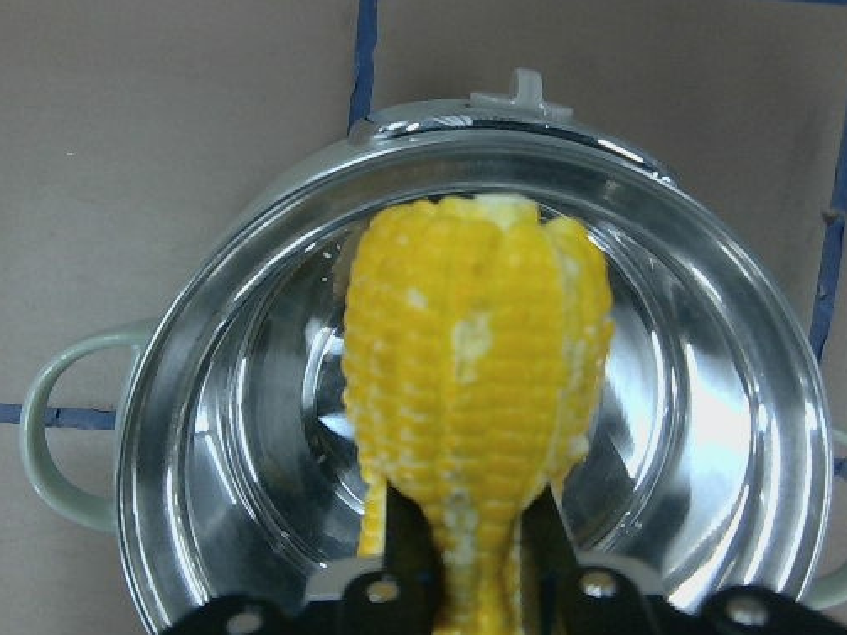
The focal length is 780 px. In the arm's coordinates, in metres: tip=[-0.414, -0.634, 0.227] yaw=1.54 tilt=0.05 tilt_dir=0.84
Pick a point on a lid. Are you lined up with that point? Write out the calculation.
Lid: at (701, 480)
Spot straight below the gripper: (465, 523)
Error right in the picture ≈ 0.109 m
Error up in the picture ≈ -0.056 m, ignoring height (the point only appears above the landing spot because of the viewpoint)
Picture right, in the arm's axes = (cos(yaw), sin(yaw)) = (cos(1.54), sin(1.54)) = (0.031, 1.000)
Picture up, in the arm's axes = (-sin(yaw), cos(yaw)) = (-1.000, 0.031)
Move = error right × picture right + error up × picture up = 0.109 × (0.031, 1.000) + (-0.056) × (-1.000, 0.031) = (0.059, 0.107) m
Target = tip + move = (-0.414, -0.634) + (0.059, 0.107) = (-0.355, -0.527) m
Length of the move = √(0.059² + 0.107²) = 0.122 m
Lined up (within 0.02 m)? 0.122 ≥ 0.02, so no
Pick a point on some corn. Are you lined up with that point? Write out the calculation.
Corn: at (477, 307)
Spot straight below the gripper: (465, 523)
Error right in the picture ≈ 0.002 m
Error up in the picture ≈ 0.047 m
Picture right, in the arm's axes = (cos(yaw), sin(yaw)) = (cos(1.54), sin(1.54)) = (0.031, 1.000)
Picture up, in the arm's axes = (-sin(yaw), cos(yaw)) = (-1.000, 0.031)
Move = error right × picture right + error up × picture up = 0.002 × (0.031, 1.000) + 0.047 × (-1.000, 0.031) = (-0.047, 0.003) m
Target = tip + move = (-0.414, -0.634) + (-0.047, 0.003) = (-0.461, -0.631) m
Length of the move = √((-0.047)² + 0.003²) = 0.047 m
Lined up (within 0.02 m)? 0.047 ≥ 0.02, so no
